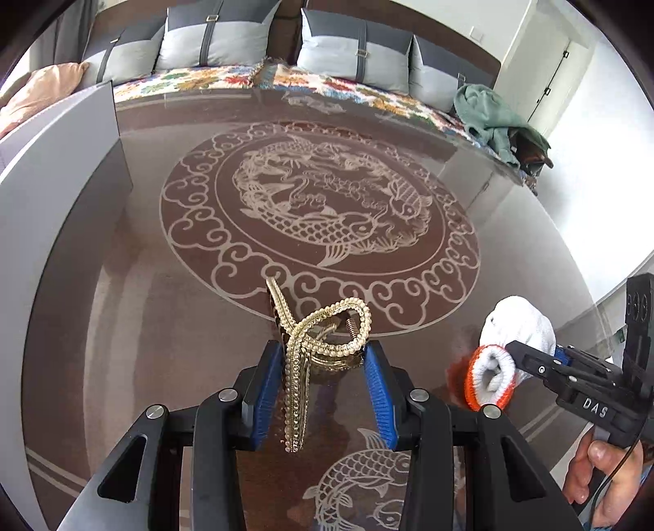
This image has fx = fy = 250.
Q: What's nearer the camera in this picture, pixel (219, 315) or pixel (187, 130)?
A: pixel (219, 315)
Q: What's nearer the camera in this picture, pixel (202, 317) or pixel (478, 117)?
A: pixel (202, 317)
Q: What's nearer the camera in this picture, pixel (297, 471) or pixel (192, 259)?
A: pixel (297, 471)
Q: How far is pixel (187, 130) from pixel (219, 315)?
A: approx. 28.9 centimeters
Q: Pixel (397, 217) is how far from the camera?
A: approx. 24.9 centimeters
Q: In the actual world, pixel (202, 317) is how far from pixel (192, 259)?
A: approx. 4.8 centimeters
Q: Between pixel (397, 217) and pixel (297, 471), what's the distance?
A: approx. 24.2 centimeters
